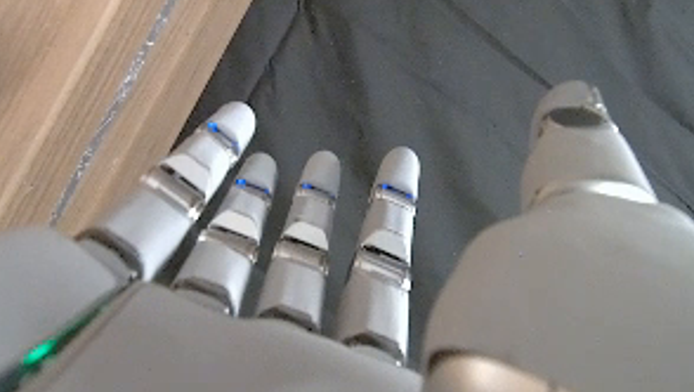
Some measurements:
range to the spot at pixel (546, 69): 69.0 cm
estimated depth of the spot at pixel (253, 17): 59.8 cm
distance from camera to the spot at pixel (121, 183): 44.8 cm
